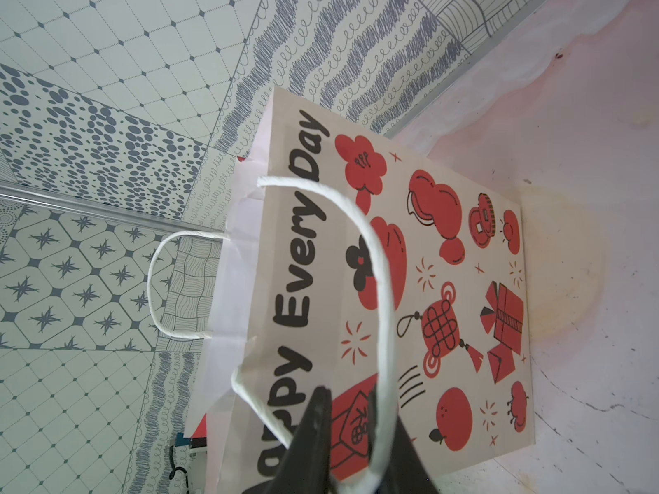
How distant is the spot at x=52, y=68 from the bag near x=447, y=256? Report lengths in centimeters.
approx. 61.1 cm
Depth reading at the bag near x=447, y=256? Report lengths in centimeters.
approx. 20.2 cm
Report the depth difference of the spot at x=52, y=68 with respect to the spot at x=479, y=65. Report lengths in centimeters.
approx. 7.9 cm
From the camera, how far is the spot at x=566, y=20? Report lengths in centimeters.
approx. 27.4 cm
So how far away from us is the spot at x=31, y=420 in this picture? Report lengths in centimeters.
approx. 61.9 cm
